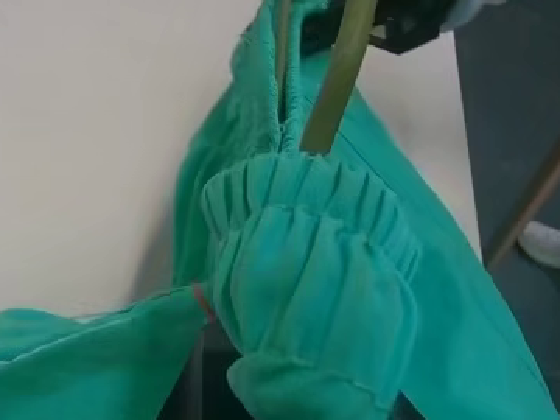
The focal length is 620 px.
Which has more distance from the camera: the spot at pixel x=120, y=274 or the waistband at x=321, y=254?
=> spot at pixel x=120, y=274
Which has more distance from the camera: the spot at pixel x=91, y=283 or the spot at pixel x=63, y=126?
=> spot at pixel x=63, y=126
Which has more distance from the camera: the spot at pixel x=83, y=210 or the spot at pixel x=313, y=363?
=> spot at pixel x=83, y=210
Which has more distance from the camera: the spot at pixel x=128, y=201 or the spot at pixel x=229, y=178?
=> spot at pixel x=128, y=201
